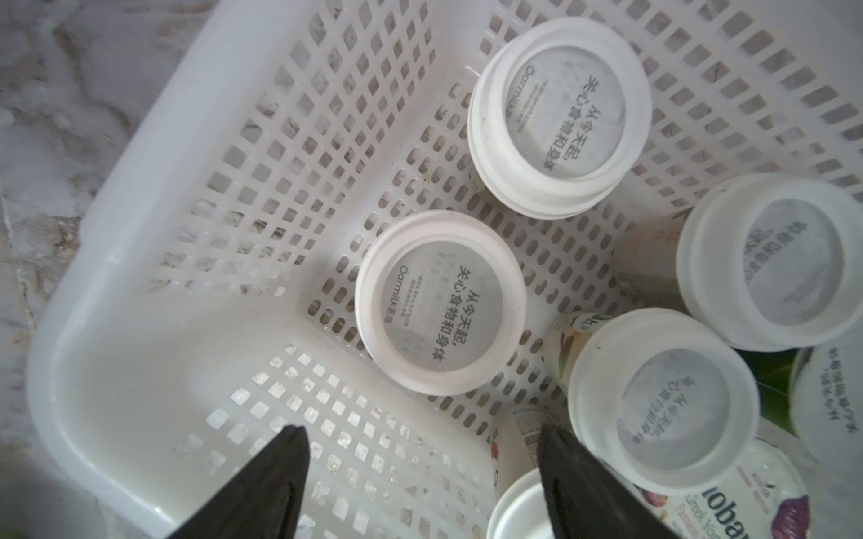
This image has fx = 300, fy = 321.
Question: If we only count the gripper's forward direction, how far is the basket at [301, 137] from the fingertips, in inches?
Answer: Close to 2.9 in.

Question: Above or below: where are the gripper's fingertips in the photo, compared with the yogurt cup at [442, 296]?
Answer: The gripper's fingertips appear below the yogurt cup at [442, 296] in the photo.

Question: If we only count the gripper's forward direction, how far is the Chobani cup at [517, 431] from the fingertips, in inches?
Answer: Close to 2.2 in.

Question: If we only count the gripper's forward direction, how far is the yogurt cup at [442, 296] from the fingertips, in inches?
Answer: Close to 1.5 in.

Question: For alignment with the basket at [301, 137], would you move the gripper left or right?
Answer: That's left.

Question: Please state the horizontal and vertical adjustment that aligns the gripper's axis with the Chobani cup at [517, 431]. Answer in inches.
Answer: It's 2.0 in right and 2.7 in down.

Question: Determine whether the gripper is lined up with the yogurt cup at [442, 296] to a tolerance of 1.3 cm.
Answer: no

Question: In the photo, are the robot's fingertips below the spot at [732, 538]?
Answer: No.

